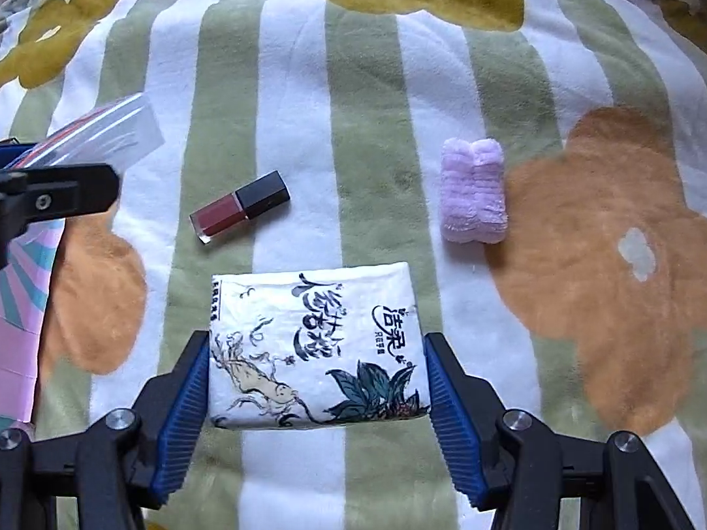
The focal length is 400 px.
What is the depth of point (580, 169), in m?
0.293
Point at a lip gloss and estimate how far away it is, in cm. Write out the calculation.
Pixel: (262, 195)
Edge pixels: (195, 230), (284, 183)
Apparent size = sqrt((284 - 195)**2 + (230 - 183)**2) = 101 px
Actual size ~ 8.2 cm
Distance from the camera = focal length * actual size / apparent size = 400 * 8.2 / 101 = 32.5 cm
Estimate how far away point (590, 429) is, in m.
0.207
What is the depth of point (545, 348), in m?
0.245
